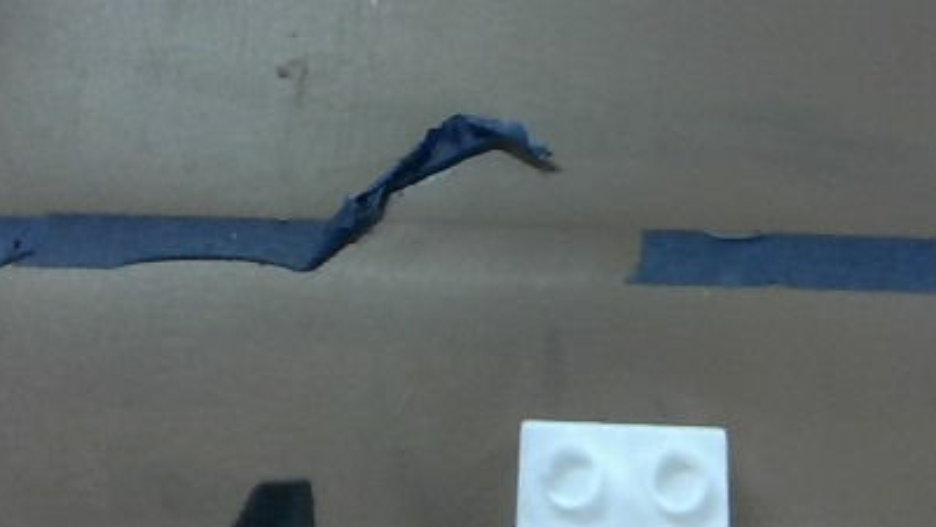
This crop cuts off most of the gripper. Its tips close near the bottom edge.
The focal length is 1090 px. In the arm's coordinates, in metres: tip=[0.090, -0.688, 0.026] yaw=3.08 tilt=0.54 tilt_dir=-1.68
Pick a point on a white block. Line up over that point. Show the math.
White block: at (625, 509)
Spot straight below the gripper: (637, 506)
Gap right in the image ~ -0.002 m
Gap up in the image ~ 0.000 m
Image right, in the arm's axes = (cos(yaw), sin(yaw)) = (cos(3.08), sin(3.08)) = (-0.998, 0.062)
Image up, in the arm's axes = (-sin(yaw), cos(yaw)) = (-0.062, -0.998)
Move = gap right * image right + gap up * image up = -0.002 * (-0.998, 0.062) + 0.000 * (-0.062, -0.998) = (0.002, 0.000) m
New position = tip + move = (0.090, -0.688) + (0.002, 0.000) = (0.092, -0.688) m
Distance to move = sqrt(0.002**2 + 0.000**2) = 0.002 m
Lined up to begin with (within 0.02 m)? 0.002 < 0.02, so yes
